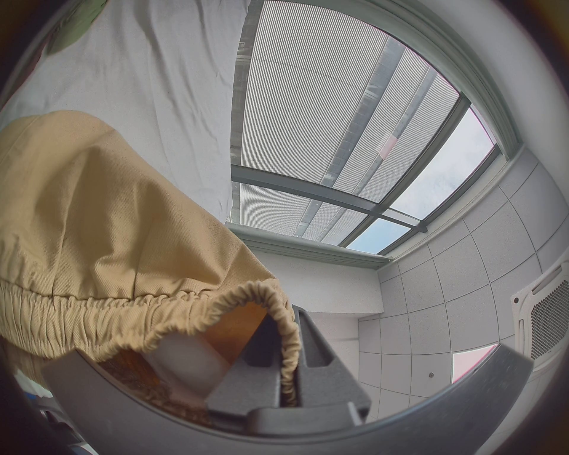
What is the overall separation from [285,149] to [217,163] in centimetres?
60.4

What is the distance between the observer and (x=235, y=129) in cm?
109.2

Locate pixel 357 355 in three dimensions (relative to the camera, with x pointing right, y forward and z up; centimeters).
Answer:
(139.8, 221.4, -244.7)

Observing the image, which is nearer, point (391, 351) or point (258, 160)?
point (258, 160)

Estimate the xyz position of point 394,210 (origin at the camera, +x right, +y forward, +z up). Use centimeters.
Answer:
(137.3, 166.7, 20.9)

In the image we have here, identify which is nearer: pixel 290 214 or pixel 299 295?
pixel 290 214

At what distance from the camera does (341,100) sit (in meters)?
0.846

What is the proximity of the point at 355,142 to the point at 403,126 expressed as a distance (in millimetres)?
431

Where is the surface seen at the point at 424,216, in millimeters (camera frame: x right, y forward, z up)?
(1998, 1709, 149)

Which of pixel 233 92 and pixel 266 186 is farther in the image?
pixel 266 186

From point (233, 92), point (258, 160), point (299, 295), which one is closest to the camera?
point (233, 92)

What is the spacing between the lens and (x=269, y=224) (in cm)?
191.8

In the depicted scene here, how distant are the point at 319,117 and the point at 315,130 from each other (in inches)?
4.48

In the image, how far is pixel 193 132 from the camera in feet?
1.713

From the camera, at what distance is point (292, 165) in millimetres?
1360

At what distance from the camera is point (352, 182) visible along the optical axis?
1437 millimetres

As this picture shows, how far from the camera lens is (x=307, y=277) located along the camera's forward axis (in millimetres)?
2214

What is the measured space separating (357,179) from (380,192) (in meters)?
0.367

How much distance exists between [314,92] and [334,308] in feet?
8.192

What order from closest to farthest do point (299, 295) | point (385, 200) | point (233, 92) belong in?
1. point (233, 92)
2. point (385, 200)
3. point (299, 295)

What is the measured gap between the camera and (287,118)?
100.3 cm

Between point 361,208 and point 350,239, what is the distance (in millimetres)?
702

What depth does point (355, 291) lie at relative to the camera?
2275 mm
